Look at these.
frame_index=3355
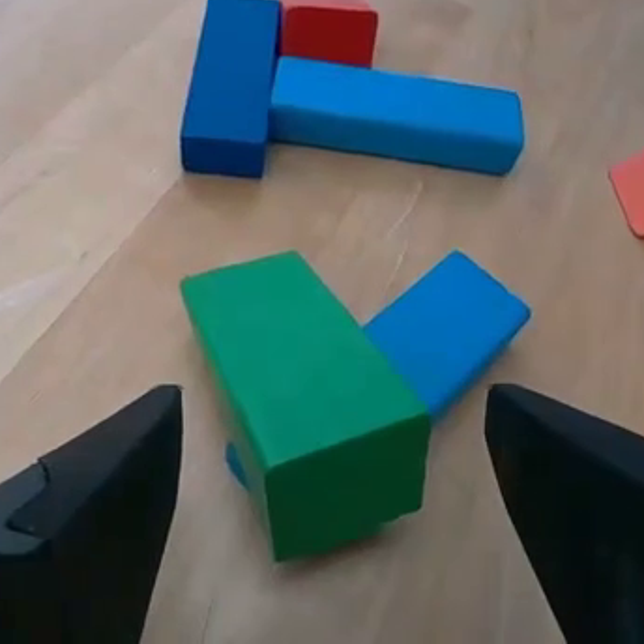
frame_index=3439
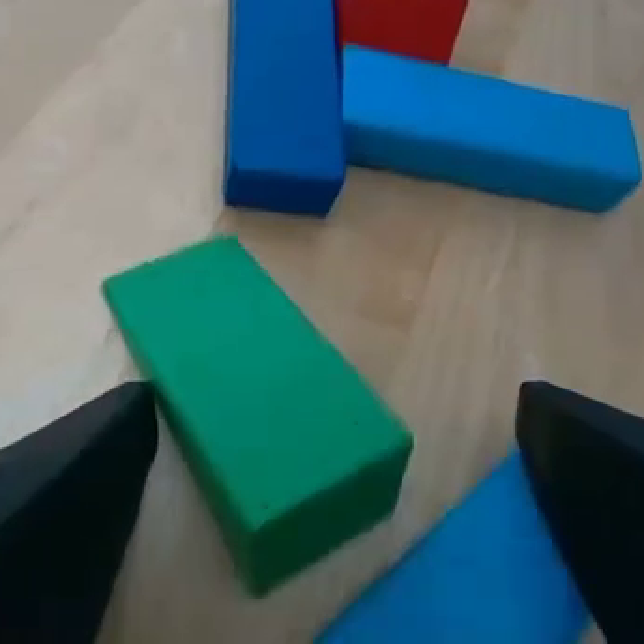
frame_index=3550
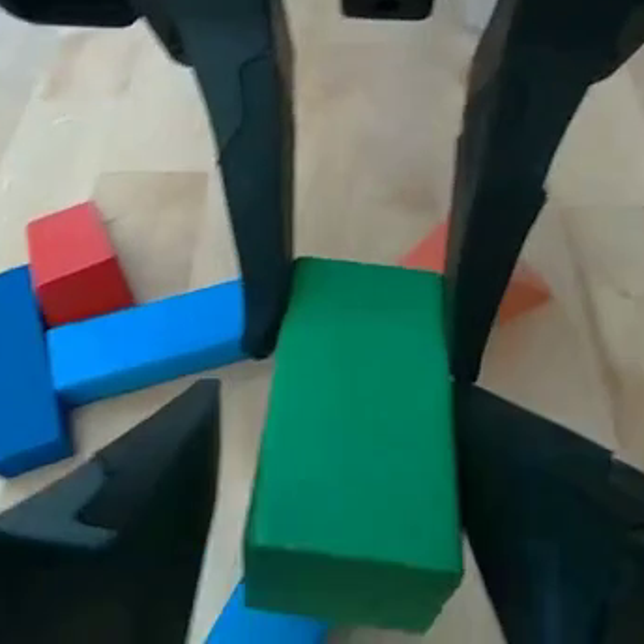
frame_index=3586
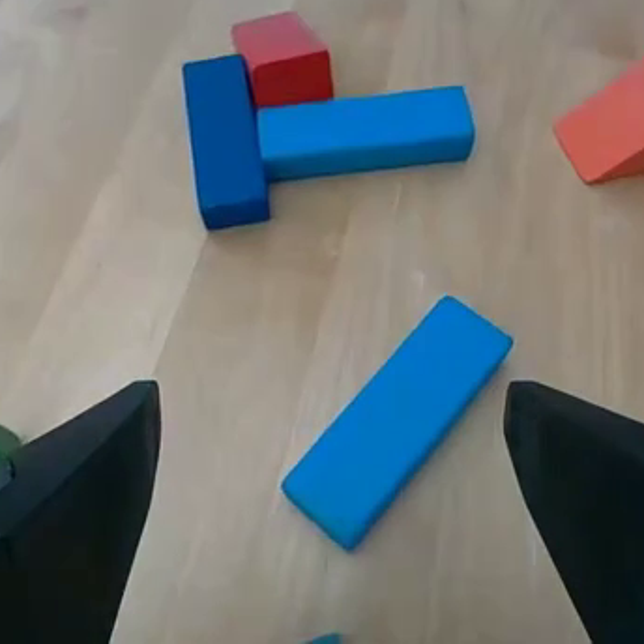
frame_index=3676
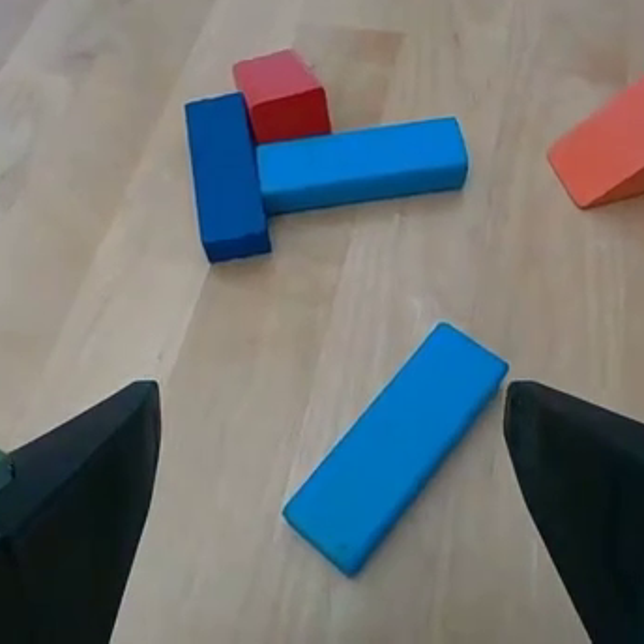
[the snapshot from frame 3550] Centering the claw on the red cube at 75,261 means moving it 8 cm left and 0 cm up.
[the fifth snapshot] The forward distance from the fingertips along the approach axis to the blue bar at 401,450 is 5 cm.
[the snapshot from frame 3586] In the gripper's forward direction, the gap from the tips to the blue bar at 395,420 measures 5 cm.
